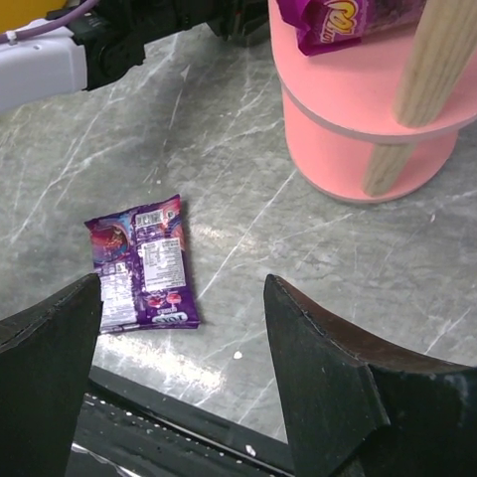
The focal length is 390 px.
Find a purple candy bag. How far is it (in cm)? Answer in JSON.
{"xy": [138, 242], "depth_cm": 48.3}
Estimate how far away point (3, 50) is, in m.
0.328
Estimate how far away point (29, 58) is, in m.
0.335
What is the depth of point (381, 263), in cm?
42.7
